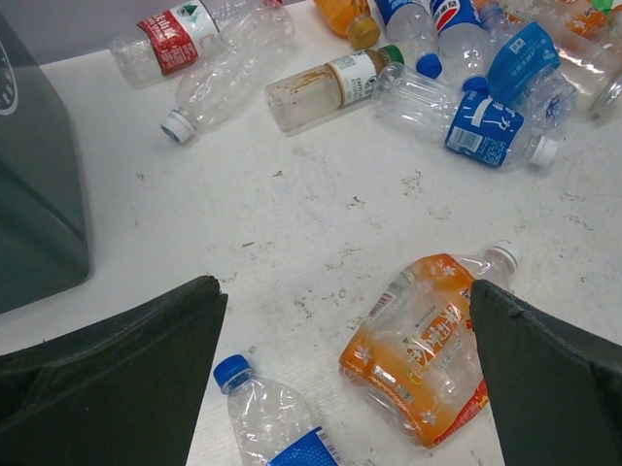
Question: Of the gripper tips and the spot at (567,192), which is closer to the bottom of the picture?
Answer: The gripper tips are closer to the bottom edge than the spot at (567,192).

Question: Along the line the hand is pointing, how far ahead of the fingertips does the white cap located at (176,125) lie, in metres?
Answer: Estimated 0.309 m.

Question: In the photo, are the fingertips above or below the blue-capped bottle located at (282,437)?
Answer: The fingertips appear above the blue-capped bottle located at (282,437) in the photo.

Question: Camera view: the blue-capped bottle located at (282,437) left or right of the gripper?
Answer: Easy: left.

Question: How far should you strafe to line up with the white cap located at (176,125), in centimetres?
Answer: 20.1 cm to the left to line up with the white cap located at (176,125).

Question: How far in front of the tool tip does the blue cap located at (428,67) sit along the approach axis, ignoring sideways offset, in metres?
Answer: I'd say 0.410 m.

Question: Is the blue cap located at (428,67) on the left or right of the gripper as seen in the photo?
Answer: Pretty sure it's right.

